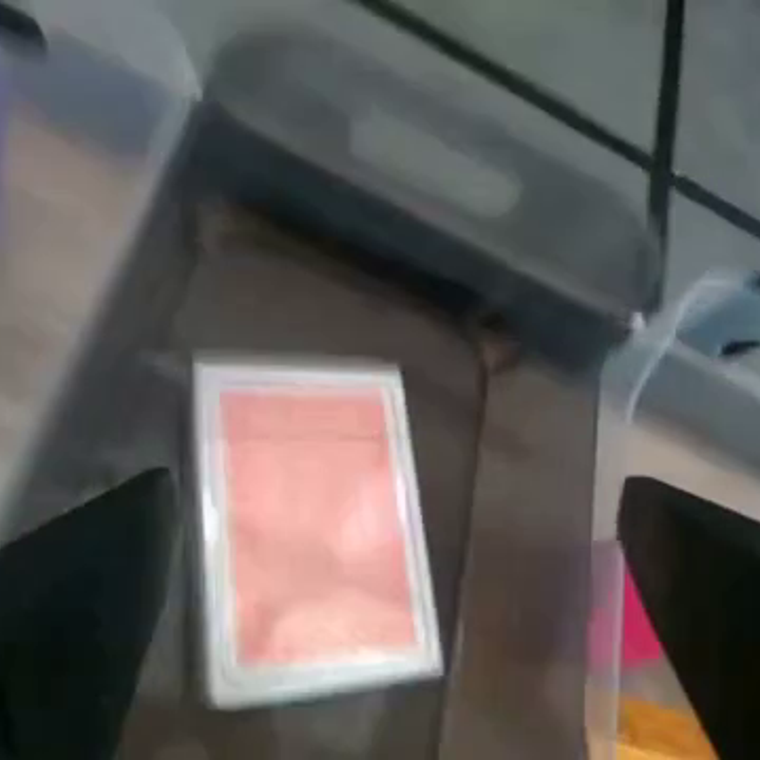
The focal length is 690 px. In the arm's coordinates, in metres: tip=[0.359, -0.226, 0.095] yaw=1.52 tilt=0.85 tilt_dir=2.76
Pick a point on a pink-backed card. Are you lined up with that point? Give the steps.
Pink-backed card: pixel (305, 526)
Where the gripper would land if lowered straight down: (266, 579)
Gap right in the picture: about 0.010 m
Gap up in the picture: about 0.016 m
Picture right, in the arm's axes = (cos(yaw), sin(yaw)) = (cos(1.52), sin(1.52)) = (0.051, 0.999)
Picture up, in the arm's axes = (-sin(yaw), cos(yaw)) = (-0.999, 0.051)
Move = gap right * picture right + gap up * picture up = 0.010 * (0.051, 0.999) + 0.016 * (-0.999, 0.051) = (-0.015, 0.011) m
Target = tip + move = (0.359, -0.226) + (-0.015, 0.011) = (0.344, -0.215) m
Length of the move = sqrt((-0.015)^2 + 0.011^2) = 0.019 m
Lined up (within 0.02 m)? 0.019 < 0.02, so yes
